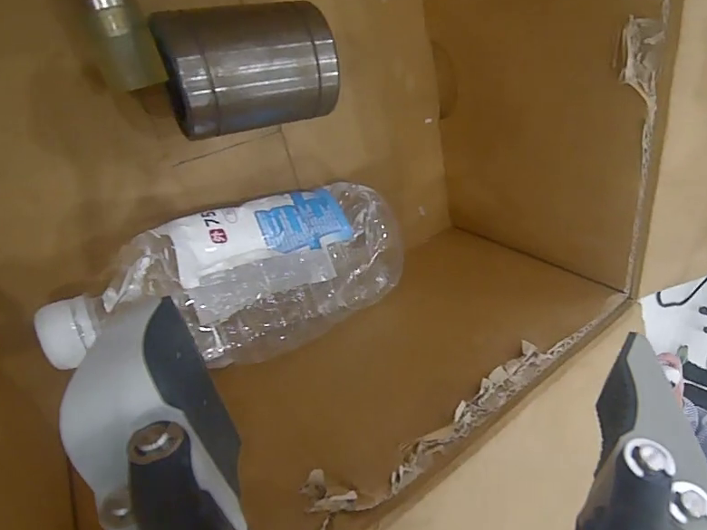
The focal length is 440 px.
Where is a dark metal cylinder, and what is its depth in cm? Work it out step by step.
Pixel: (243, 65)
Endpoints: (168, 77), (334, 46)
Apparent size = √((334 − 168)² + (77 − 46)²) = 169 px
Real size ≈ 7.3 cm
Depth = focal length × real size ÷ apparent size = 440 × 7.3 ÷ 169 = 19.0 cm
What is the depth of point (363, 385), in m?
0.225
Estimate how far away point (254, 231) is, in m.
0.223
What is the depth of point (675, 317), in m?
2.883
